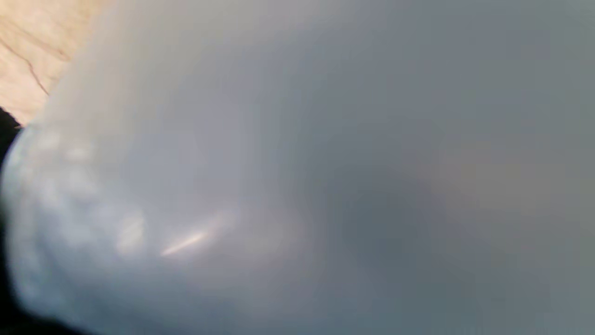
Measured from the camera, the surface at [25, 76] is 3.5 inches away.
